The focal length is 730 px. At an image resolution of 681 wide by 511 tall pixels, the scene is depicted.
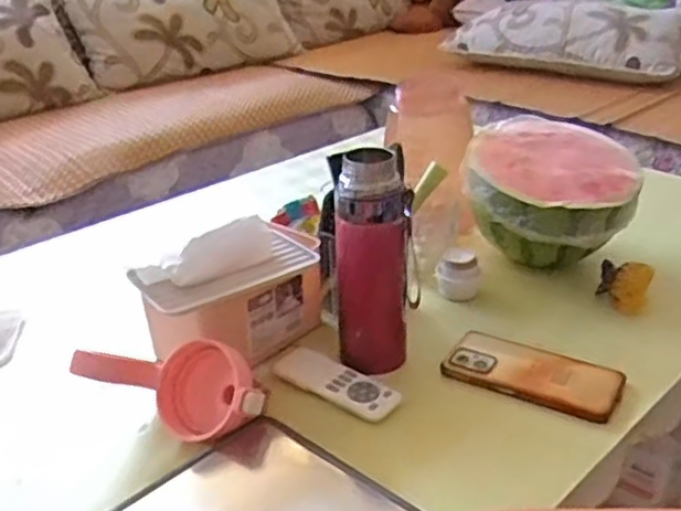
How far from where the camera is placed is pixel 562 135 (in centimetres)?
88.7

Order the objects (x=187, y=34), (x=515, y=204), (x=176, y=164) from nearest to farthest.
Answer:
(x=515, y=204) < (x=176, y=164) < (x=187, y=34)

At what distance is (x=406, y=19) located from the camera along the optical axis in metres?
2.545

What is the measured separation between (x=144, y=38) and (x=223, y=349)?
1.552 m

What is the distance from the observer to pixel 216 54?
2.052 meters

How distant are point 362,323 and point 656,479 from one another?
522 mm

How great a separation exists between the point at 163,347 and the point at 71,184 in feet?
2.677

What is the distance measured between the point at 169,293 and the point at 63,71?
1348 mm

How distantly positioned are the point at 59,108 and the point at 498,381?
1.478 meters

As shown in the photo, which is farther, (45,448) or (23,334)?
(23,334)

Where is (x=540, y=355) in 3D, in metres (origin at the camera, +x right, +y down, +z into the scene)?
(0.194, 0.097, 0.699)

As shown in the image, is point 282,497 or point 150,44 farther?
point 150,44

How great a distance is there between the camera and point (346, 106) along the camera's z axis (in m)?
1.905

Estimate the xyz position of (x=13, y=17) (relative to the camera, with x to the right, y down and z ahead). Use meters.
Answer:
(-0.782, -0.572, 1.799)

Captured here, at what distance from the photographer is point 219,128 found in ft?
5.861

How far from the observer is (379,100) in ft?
6.203

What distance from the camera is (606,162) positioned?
2.765 ft

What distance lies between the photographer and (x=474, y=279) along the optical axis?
0.818 metres

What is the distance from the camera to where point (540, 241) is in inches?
31.47

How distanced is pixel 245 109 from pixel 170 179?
412 millimetres

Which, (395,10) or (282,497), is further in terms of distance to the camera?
(395,10)

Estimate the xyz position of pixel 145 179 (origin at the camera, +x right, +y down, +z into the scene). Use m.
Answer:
(-0.404, -0.158, 1.541)

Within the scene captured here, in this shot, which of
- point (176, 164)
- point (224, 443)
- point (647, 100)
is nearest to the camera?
point (224, 443)
